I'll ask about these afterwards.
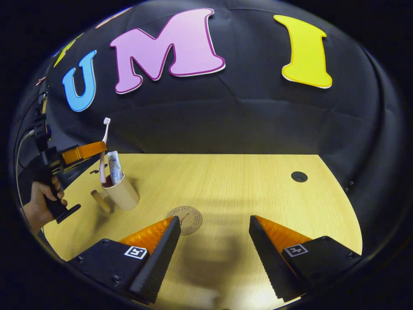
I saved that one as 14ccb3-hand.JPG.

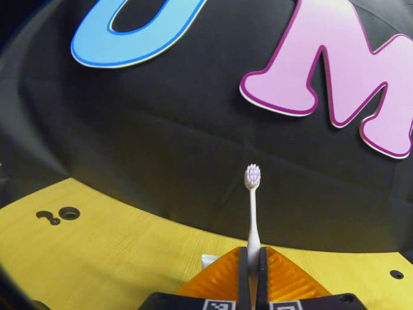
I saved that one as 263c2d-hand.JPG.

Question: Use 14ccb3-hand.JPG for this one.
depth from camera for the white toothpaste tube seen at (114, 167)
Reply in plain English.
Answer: The distance between the lens and the white toothpaste tube seen at (114, 167) is 32.2 cm.

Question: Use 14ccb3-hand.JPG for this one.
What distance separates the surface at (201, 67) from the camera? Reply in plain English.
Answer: From the lens, the surface at (201, 67) is about 30.8 cm away.

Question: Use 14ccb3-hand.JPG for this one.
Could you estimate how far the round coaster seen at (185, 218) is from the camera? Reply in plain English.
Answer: As far as I can tell, the round coaster seen at (185, 218) is 29.2 cm from the camera.

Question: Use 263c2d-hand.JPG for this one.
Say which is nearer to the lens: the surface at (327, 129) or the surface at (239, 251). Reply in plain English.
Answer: In the depth comparison of the surface at (327, 129) and the surface at (239, 251), the closer one is the surface at (239, 251).

